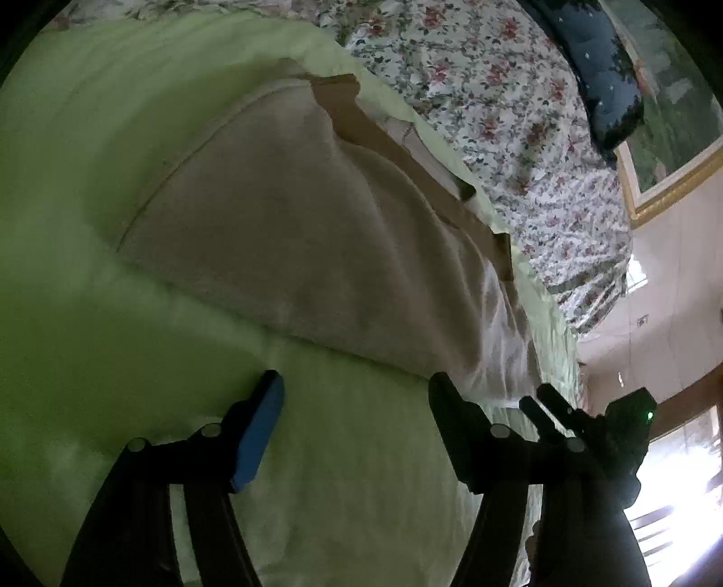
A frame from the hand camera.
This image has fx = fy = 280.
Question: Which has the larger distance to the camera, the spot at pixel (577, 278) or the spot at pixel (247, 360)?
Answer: spot at pixel (577, 278)

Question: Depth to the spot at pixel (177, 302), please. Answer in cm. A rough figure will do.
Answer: 10

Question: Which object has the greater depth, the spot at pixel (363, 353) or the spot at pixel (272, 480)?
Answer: spot at pixel (363, 353)

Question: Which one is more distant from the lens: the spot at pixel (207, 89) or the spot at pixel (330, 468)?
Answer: spot at pixel (207, 89)

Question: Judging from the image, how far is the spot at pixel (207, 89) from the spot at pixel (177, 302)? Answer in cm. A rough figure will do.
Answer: 18

